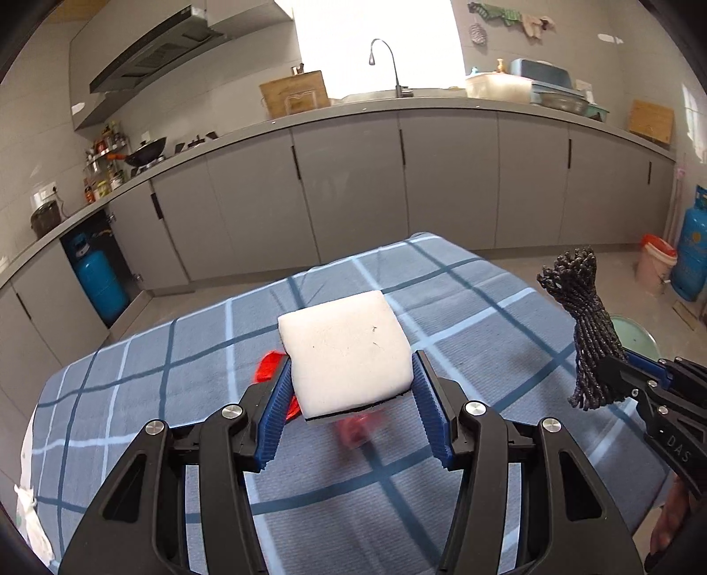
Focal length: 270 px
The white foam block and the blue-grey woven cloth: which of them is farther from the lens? blue-grey woven cloth
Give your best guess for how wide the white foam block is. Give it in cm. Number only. 5
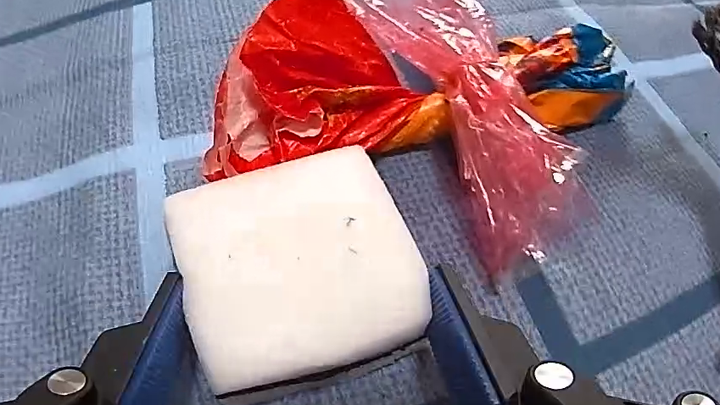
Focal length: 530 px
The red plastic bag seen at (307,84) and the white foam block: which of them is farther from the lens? red plastic bag
